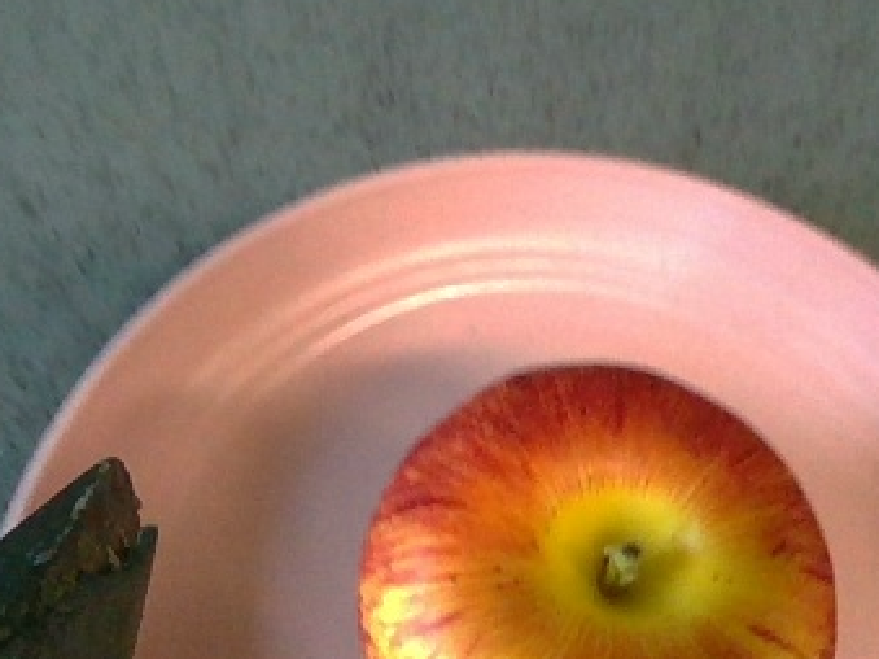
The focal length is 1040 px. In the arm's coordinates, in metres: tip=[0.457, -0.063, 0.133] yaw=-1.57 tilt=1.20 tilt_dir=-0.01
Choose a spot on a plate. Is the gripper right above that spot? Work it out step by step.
Plate: at (413, 294)
Where the gripper would land: (511, 611)
Gap right in the picture ≈ -0.014 m
Gap up in the picture ≈ 0.088 m
Picture right, in the arm's axes = (cos(yaw), sin(yaw)) = (cos(-1.57), sin(-1.57)) = (0.001, -1.000)
Picture up, in the arm's axes = (-sin(yaw), cos(yaw)) = (1.000, 0.001)
Move = gap right * picture right + gap up * picture up = -0.014 * (0.001, -1.000) + 0.088 * (1.000, 0.001) = (0.088, 0.014) m
Target = tip + move = (0.457, -0.063) + (0.088, 0.014) = (0.545, -0.049) m
Distance to move = sqrt(0.088^2 + 0.014^2) = 0.089 m
Lined up (within 0.02 m)? 0.089 >= 0.02, so no
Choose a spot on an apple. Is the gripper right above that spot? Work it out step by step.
Apple: at (597, 611)
Where the gripper would land: (511, 611)
Gap right in the picture ≈ 0.011 m
Gap up in the picture ≈ 0.001 m
Picture right, in the arm's axes = (cos(yaw), sin(yaw)) = (cos(-1.57), sin(-1.57)) = (0.001, -1.000)
Picture up, in the arm's axes = (-sin(yaw), cos(yaw)) = (1.000, 0.001)
Move = gap right * picture right + gap up * picture up = 0.011 * (0.001, -1.000) + 0.001 * (1.000, 0.001) = (0.001, -0.011) m
Target = tip + move = (0.457, -0.063) + (0.001, -0.011) = (0.458, -0.074) m
Distance to move = sqrt(0.001^2 + (-0.011)^2) = 0.011 m
Lined up (within 0.02 m)? 0.011 < 0.02, so yes
